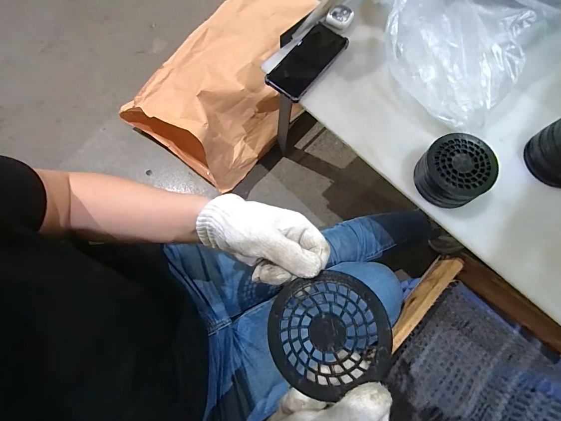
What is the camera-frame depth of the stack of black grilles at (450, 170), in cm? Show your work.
Edge pixels: (413, 170), (499, 169)
Actual span across the line of sight: about 13.1 cm
Apparent span = sqrt((499 - 413)^2 + (170 - 169)^2) = 86 px
Focal length: about 290 px
Depth = focal length * actual span / apparent span = 290 * 13.1 / 86 = 44.2 cm
